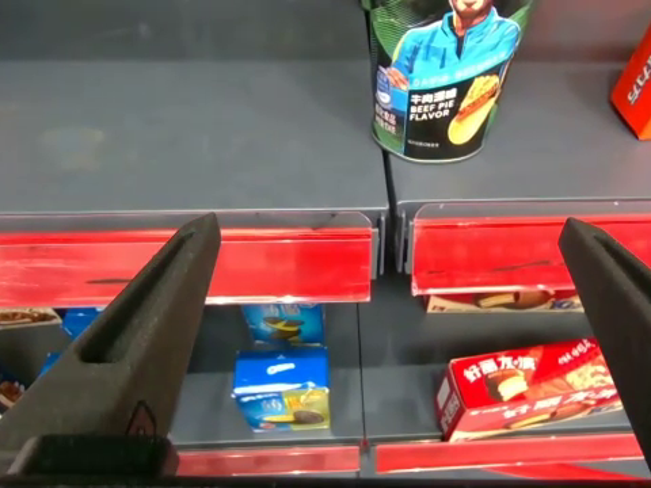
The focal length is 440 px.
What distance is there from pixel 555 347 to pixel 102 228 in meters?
0.444

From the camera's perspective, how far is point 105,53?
31.1 centimetres

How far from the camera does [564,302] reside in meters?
0.574

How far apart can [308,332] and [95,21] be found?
0.385m

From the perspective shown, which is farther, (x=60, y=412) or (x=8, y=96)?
(x=8, y=96)

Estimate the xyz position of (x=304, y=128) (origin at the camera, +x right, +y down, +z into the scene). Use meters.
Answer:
(-0.011, -0.065, 0.252)

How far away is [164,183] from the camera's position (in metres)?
0.229

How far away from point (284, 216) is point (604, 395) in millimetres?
442

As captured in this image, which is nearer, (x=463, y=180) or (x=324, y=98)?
(x=463, y=180)

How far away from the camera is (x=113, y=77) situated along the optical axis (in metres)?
0.291

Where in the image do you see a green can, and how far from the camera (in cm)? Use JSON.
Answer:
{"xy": [445, 75], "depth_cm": 19.0}

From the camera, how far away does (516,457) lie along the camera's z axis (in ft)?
1.672

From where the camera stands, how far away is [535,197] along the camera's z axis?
0.209m

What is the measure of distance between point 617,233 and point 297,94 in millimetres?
193

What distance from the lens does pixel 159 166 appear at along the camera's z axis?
0.779 ft

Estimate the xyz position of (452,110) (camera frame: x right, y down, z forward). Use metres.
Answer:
(0.059, -0.062, 0.203)

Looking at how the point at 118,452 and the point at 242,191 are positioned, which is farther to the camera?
the point at 242,191

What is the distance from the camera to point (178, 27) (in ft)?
1.081
